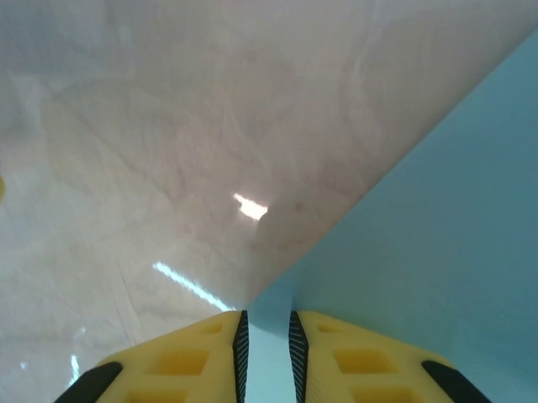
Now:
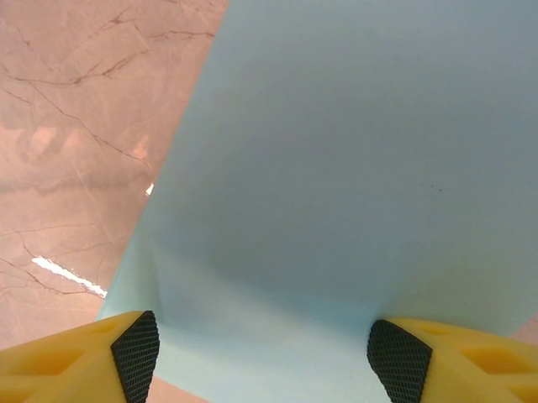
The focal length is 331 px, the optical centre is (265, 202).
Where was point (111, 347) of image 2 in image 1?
on the gripper
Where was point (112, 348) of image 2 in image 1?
on the gripper
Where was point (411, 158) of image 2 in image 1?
out of view
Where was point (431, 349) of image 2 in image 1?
on the gripper
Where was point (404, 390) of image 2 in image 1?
on the gripper
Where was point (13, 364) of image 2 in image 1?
on the gripper
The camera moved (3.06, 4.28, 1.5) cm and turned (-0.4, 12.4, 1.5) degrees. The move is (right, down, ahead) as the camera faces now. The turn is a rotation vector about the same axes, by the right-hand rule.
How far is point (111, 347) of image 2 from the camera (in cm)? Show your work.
Same point in image 1: it moves with the camera, so can't triangulate
Depth: about 6.9 cm
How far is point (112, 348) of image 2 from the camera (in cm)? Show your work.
Same point in image 1: it moves with the camera, so can't triangulate
Depth: about 6.9 cm
